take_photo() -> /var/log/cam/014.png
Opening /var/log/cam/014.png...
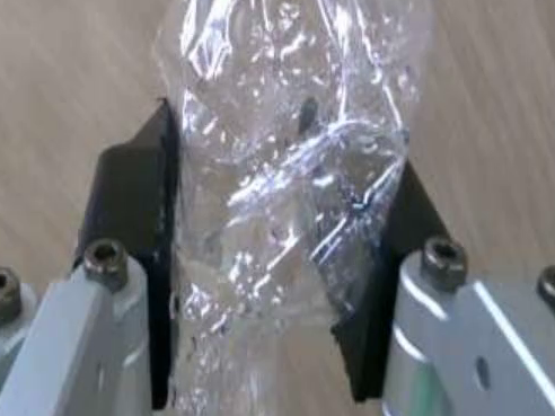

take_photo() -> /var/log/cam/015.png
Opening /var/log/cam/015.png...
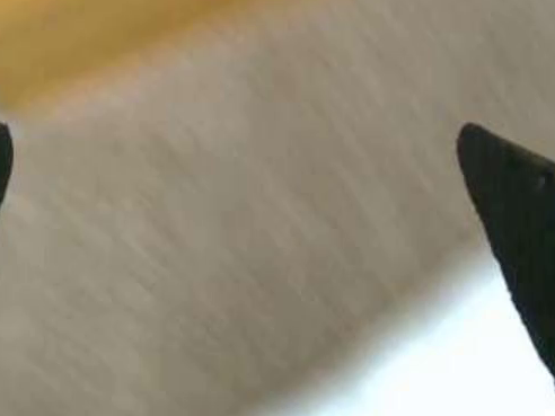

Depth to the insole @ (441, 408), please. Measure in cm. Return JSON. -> {"answer_cm": 29.3}
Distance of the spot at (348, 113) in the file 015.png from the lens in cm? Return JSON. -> {"answer_cm": 39.0}
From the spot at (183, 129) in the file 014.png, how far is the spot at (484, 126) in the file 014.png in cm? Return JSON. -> {"answer_cm": 18.5}
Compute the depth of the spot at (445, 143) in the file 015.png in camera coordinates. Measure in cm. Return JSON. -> {"answer_cm": 36.6}
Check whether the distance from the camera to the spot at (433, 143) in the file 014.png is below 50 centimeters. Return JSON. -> {"answer": true}
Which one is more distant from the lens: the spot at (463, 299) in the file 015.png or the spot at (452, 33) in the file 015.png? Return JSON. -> {"answer": "spot at (452, 33) in the file 015.png"}
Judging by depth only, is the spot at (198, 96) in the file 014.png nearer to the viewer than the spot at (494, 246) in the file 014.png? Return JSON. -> {"answer": true}
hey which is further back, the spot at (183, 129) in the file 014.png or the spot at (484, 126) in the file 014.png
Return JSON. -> {"answer": "spot at (484, 126) in the file 014.png"}
